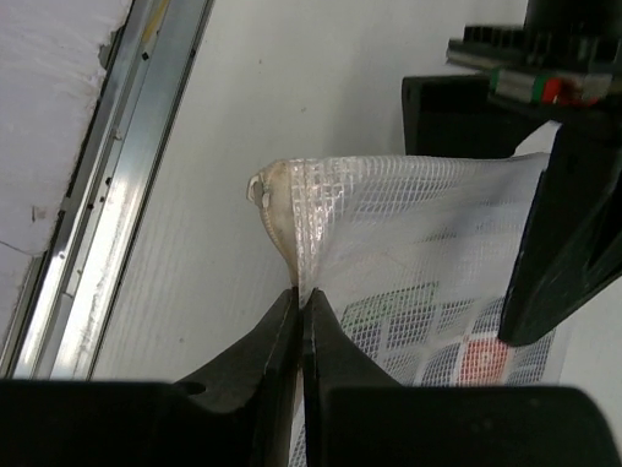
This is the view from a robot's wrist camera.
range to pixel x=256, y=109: 11.4 inches
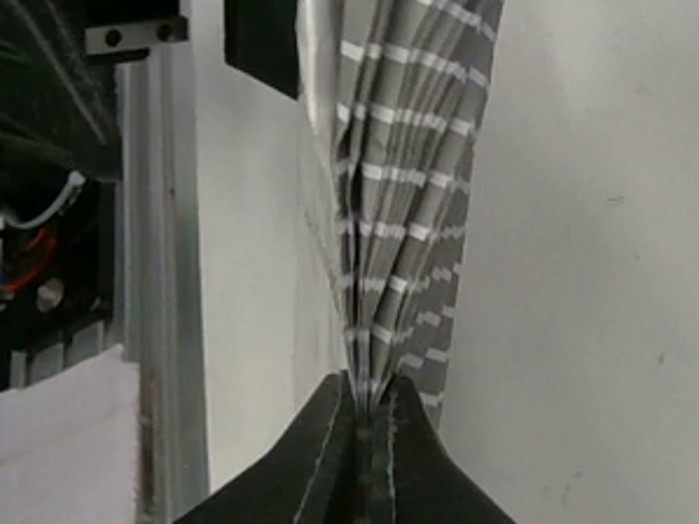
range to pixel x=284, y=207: 17.6 inches
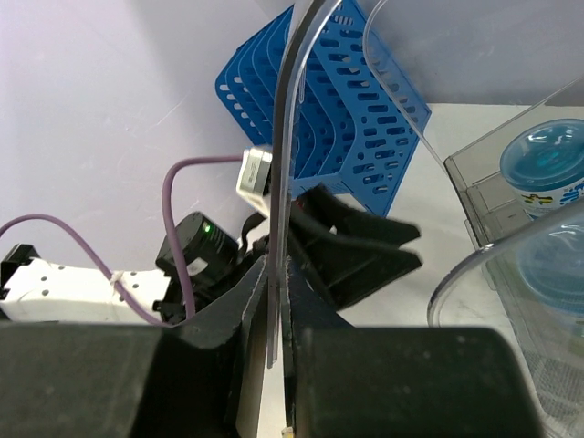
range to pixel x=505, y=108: 22.2 inches
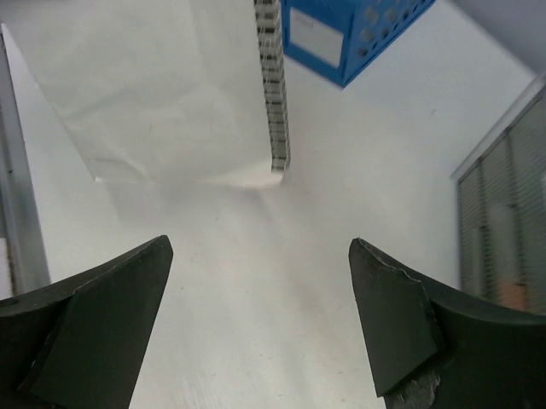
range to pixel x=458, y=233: 15.1 inches
